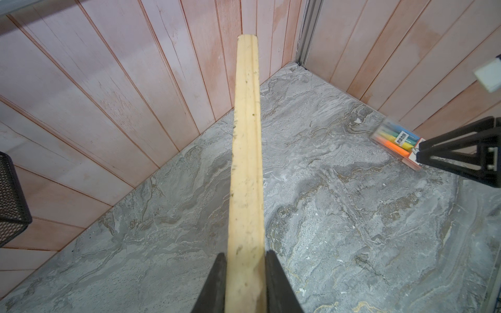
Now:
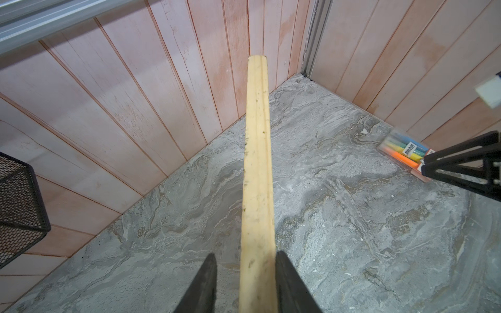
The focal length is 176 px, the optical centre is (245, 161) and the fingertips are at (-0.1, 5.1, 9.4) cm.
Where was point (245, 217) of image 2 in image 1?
[233, 203]
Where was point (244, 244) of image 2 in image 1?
[231, 230]
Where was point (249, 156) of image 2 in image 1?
[238, 140]
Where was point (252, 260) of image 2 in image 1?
[240, 246]
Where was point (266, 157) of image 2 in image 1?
[255, 141]
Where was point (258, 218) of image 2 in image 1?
[247, 204]
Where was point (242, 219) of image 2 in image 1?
[230, 205]
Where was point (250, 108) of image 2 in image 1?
[239, 89]
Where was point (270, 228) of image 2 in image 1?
[259, 214]
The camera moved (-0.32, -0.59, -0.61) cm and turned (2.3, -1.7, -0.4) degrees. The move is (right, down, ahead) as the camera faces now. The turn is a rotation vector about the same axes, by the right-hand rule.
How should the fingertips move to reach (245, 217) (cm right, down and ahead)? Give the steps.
Match in image 1: (233, 203)
Lens distortion: small
With the camera's turn undone = (233, 203) rotated by (-2.3, 1.7, 0.4) degrees = (238, 210)
Parallax in x = 238 - 245 = -7 px, too small to triangulate
Estimated depth ≈ 9.6 cm
Right of the camera ≈ 0.0 cm
Down from the camera ≈ 2.9 cm
From the fingertips = (right, down, depth) - fingertips = (0.0, 2.9, 9.6) - (-0.1, 5.1, 9.4) = (0.1, -2.2, 0.2) cm
Is that point where the fingertips would close? no
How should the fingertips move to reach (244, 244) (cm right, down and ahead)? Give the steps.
Match in image 1: (231, 230)
Lens distortion: small
With the camera's turn undone = (231, 230) rotated by (-2.3, 1.7, 0.4) degrees = (236, 238)
Parallax in x = 236 - 244 = -8 px, too small to triangulate
Estimated depth ≈ 9.0 cm
Right of the camera ≈ -0.1 cm
Down from the camera ≈ 3.9 cm
From the fingertips = (right, down, depth) - fingertips = (-0.1, 3.9, 9.0) - (-0.1, 5.1, 9.4) = (0.0, -1.2, -0.4) cm
Is that point where the fingertips would close? maybe
